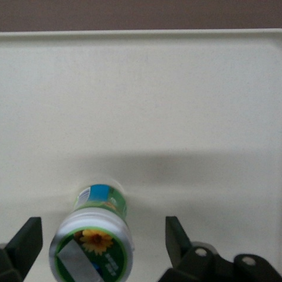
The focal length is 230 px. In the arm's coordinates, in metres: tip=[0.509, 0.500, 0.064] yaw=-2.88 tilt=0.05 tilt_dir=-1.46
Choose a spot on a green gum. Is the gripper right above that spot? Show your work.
Green gum: at (95, 242)
Spot straight below the gripper: (104, 219)
Error right in the image ≈ -0.005 m
Error up in the image ≈ -0.011 m
Image right, in the arm's axes = (cos(yaw), sin(yaw)) = (cos(-2.88), sin(-2.88)) = (-0.966, -0.259)
Image up, in the arm's axes = (-sin(yaw), cos(yaw)) = (0.259, -0.966)
Move = error right · image right + error up · image up = -0.005 · (-0.966, -0.259) + (-0.011) · (0.259, -0.966) = (0.002, 0.012) m
New position = tip + move = (0.509, 0.500) + (0.002, 0.012) = (0.511, 0.512) m
Distance to move = √(0.002² + 0.012²) = 0.012 m
Lined up (within 0.02 m)? 0.012 < 0.02, so yes
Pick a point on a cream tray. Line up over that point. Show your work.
Cream tray: at (105, 89)
Spot straight below the gripper: (104, 219)
Error right in the image ≈ -0.002 m
Error up in the image ≈ 0.098 m
Image right, in the arm's axes = (cos(yaw), sin(yaw)) = (cos(-2.88), sin(-2.88)) = (-0.966, -0.259)
Image up, in the arm's axes = (-sin(yaw), cos(yaw)) = (0.259, -0.966)
Move = error right · image right + error up · image up = -0.002 · (-0.966, -0.259) + 0.098 · (0.259, -0.966) = (0.027, -0.094) m
New position = tip + move = (0.509, 0.500) + (0.027, -0.094) = (0.536, 0.406) m
Distance to move = √(0.027² + (-0.094)²) = 0.098 m
Lined up before moving (within 0.02 m)? 0.098 ≥ 0.02, so no
